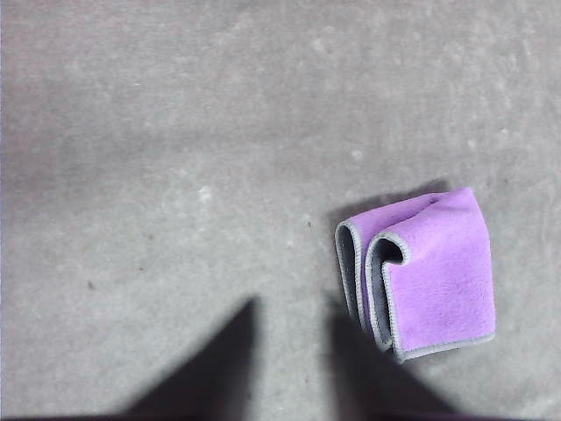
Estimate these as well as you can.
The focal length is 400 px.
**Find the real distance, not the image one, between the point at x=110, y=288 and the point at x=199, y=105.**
13 cm

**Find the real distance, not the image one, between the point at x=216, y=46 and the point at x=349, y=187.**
14 cm

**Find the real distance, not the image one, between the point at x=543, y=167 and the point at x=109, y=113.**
41 cm

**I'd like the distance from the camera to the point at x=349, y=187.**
31 cm

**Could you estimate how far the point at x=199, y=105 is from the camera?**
27 cm

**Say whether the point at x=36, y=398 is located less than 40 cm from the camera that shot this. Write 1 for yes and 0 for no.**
1

